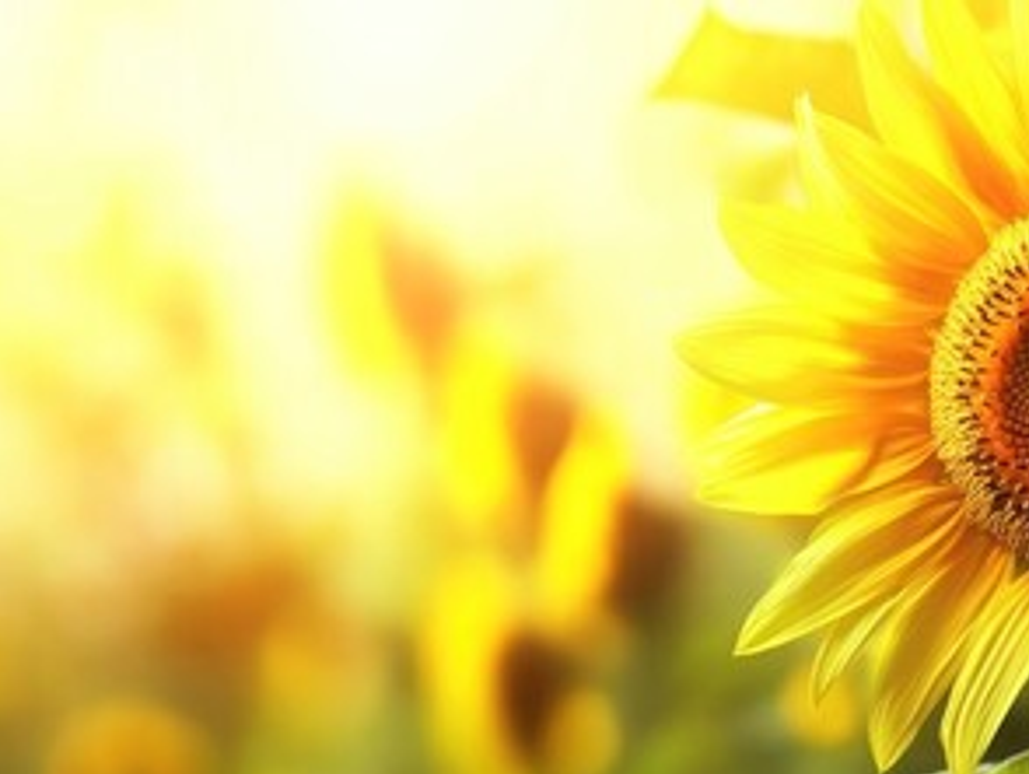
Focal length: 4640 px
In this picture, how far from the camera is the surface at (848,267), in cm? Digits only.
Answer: 123.4
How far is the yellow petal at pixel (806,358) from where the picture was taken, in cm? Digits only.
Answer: 123.7
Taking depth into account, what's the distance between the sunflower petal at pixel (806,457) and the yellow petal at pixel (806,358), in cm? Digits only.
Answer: 2.6
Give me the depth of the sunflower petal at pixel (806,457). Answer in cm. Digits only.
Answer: 123.8
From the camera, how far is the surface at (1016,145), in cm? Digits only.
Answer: 121.6
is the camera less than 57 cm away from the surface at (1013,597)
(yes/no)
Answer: No
